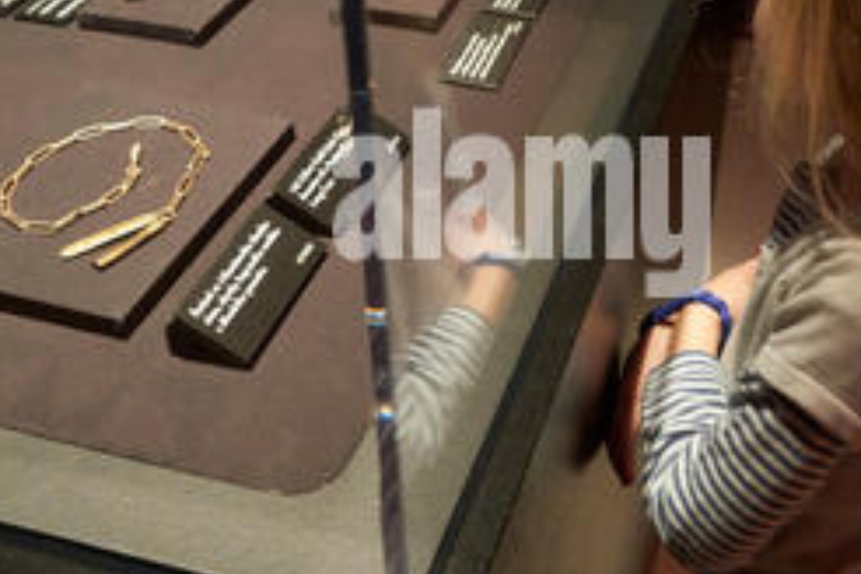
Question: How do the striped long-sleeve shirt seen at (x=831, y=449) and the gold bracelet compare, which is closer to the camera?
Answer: the striped long-sleeve shirt

